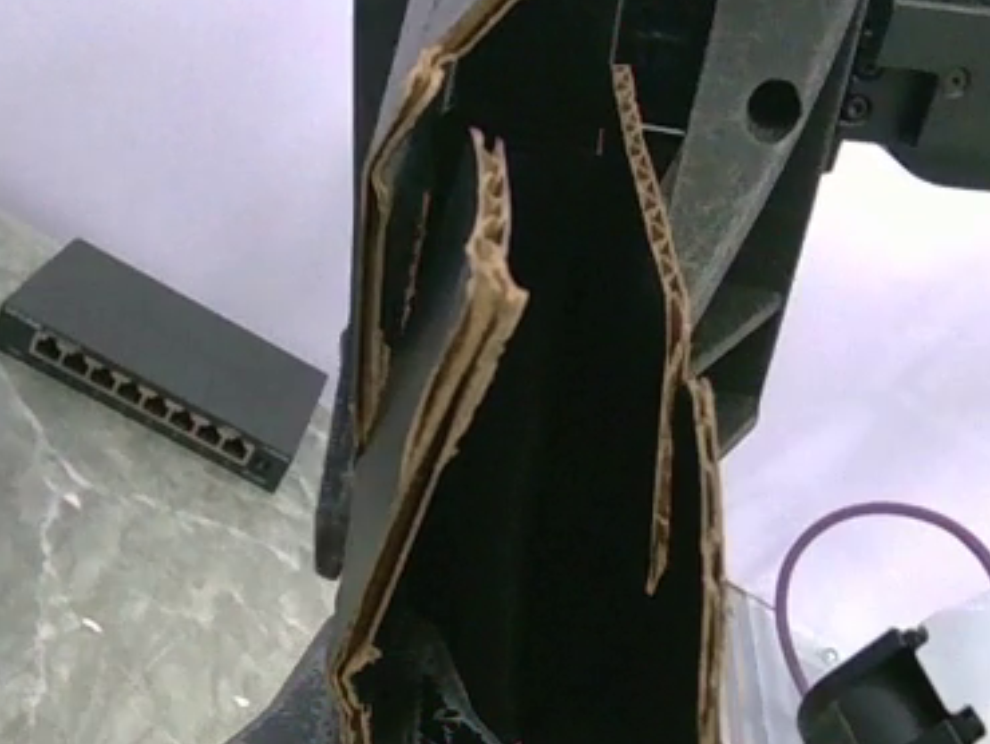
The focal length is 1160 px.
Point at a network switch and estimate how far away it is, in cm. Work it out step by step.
Position in the image: (161, 359)
Edges: (23, 286), (301, 431)
Apparent span = √((301 − 23)² + (431 − 286)²) = 314 px
Real span ≈ 15.6 cm
Distance = focal length × real span ÷ apparent span = 1160 × 15.6 ÷ 314 = 57.6 cm
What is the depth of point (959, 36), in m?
0.248
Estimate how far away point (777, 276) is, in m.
0.204
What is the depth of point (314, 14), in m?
0.642
